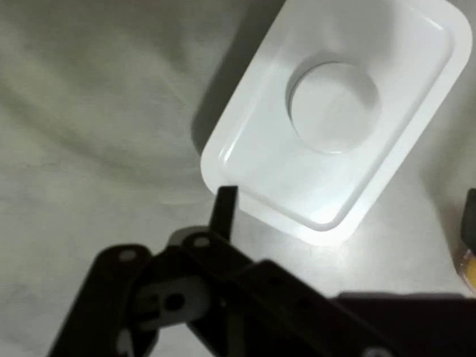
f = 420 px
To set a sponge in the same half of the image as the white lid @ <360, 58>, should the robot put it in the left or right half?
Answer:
right
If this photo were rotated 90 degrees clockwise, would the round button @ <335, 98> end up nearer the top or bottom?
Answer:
bottom
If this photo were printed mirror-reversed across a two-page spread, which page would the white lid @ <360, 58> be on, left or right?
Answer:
left
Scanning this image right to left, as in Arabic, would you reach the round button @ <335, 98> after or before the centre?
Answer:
before
